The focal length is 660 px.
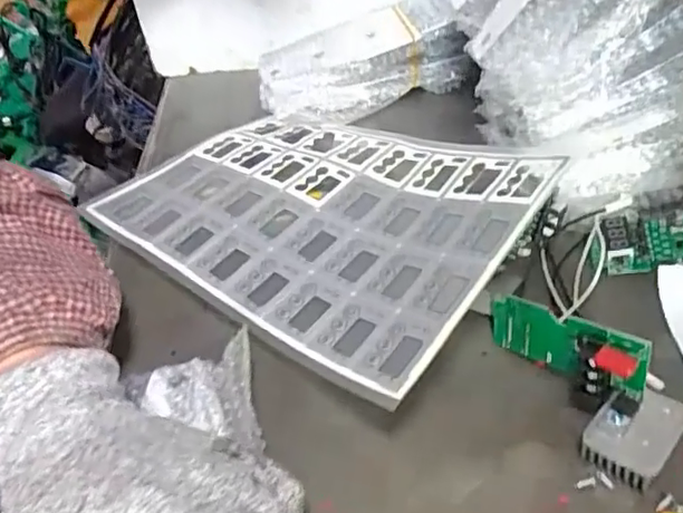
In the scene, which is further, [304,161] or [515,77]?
[304,161]

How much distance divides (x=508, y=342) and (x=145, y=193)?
259 millimetres

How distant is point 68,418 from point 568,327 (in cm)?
22.5

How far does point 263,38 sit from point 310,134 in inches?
5.82

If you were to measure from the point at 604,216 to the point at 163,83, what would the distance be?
0.422 m

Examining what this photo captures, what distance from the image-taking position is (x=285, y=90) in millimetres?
537

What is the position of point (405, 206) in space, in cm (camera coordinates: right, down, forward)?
(3.9, -3.0, 39.9)

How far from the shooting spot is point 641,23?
36.2cm

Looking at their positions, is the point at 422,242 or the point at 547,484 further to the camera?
the point at 422,242

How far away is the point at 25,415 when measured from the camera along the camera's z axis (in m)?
0.267

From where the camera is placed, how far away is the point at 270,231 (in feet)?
1.318

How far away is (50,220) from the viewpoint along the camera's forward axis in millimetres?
348

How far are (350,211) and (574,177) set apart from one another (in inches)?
5.38

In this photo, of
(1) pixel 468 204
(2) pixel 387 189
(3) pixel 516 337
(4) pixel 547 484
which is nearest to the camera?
(4) pixel 547 484

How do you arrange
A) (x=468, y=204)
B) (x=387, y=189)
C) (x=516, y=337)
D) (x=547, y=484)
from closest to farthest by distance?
(x=547, y=484) → (x=516, y=337) → (x=468, y=204) → (x=387, y=189)

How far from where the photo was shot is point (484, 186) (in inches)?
15.13

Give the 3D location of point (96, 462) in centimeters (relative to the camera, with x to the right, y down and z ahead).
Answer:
(-9.0, 7.5, 24.1)

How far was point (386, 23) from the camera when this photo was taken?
1.781 feet

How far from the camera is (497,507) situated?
29.0 cm

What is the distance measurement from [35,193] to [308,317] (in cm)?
15.4

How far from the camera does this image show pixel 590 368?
0.305 metres

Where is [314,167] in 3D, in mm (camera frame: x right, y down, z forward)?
(-18, -59, 441)
